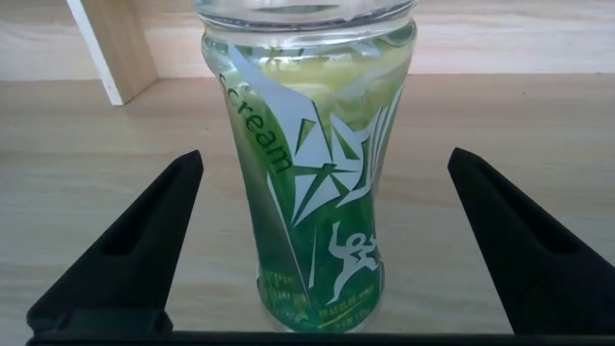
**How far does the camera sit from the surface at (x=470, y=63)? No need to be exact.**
The scene depth at the surface at (x=470, y=63) is 44 centimeters.

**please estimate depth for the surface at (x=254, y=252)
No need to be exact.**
The distance between the lens and the surface at (x=254, y=252) is 23 centimeters.

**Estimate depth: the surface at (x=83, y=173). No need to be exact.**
The distance between the lens and the surface at (x=83, y=173) is 32 centimeters.

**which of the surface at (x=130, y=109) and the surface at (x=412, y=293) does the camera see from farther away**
Checking the surface at (x=130, y=109) against the surface at (x=412, y=293), the farther from the camera turns out to be the surface at (x=130, y=109).

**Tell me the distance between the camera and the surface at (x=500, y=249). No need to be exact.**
The surface at (x=500, y=249) lies at roughly 9 centimeters from the camera.

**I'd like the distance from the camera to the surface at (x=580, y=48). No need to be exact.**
From the lens, the surface at (x=580, y=48) is about 41 centimeters away.

